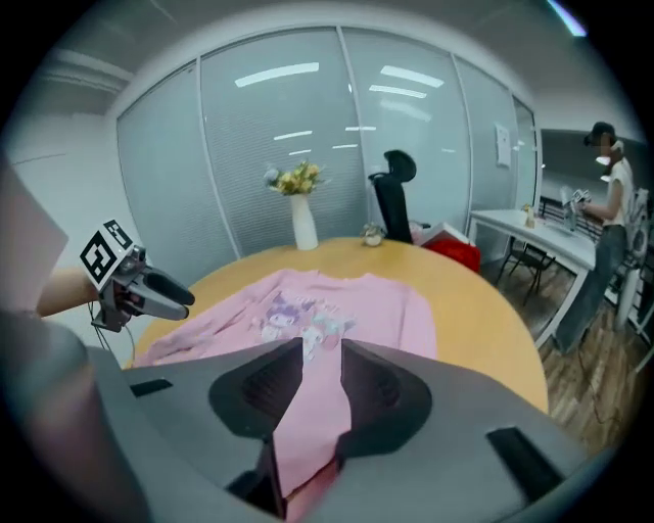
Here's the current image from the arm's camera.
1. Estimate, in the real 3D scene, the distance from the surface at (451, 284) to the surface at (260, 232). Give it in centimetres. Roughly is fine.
117 cm
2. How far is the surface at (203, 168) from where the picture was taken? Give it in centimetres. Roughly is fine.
84 cm
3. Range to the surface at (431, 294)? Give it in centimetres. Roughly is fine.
30 cm
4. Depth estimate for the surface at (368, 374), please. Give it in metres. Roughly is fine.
0.08 m
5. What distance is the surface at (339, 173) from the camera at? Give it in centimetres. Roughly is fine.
97 cm
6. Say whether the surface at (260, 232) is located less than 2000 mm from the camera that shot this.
Yes
